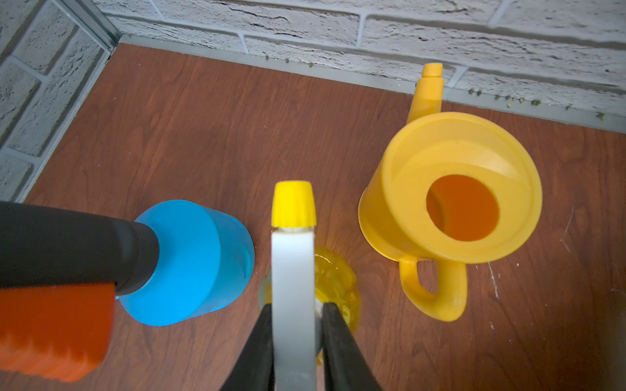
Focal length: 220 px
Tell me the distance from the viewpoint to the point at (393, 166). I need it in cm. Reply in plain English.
Somewhere near 15.1 cm.
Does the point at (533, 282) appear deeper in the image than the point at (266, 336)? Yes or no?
yes
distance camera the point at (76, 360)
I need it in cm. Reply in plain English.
8.8 cm.
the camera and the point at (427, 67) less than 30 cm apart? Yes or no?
yes
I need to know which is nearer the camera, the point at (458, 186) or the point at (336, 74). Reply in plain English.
That would be the point at (458, 186).
